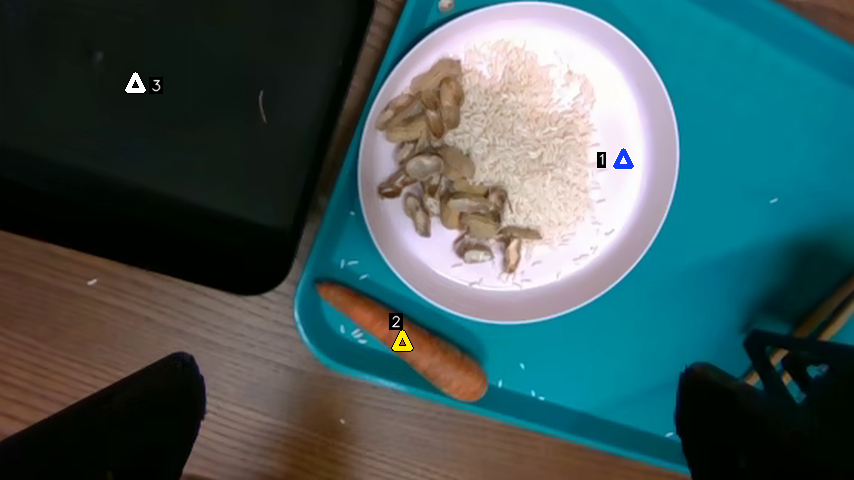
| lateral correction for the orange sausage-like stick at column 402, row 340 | left |
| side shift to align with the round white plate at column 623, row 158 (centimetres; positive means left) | -11 |
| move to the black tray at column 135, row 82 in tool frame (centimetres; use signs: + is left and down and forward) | (16, -1, 20) |
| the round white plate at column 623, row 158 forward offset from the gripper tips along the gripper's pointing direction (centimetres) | 22 |
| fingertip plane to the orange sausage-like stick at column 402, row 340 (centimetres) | 17 |
